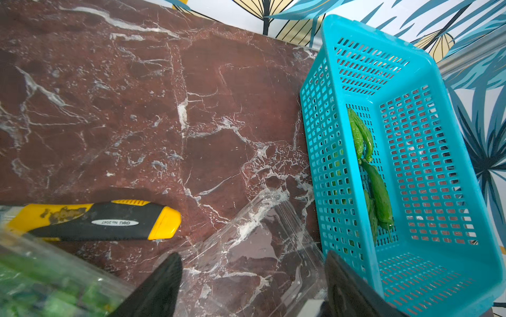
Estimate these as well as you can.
the yellow-black utility knife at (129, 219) approach-axis distance ahead of gripper: 0.07 m.
finger alignment to the teal basket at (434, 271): 0.27 m right, then 0.17 m down.
lateral correction for the yellow-black utility knife: Left.
estimated depth of the teal basket: 0.26 m.
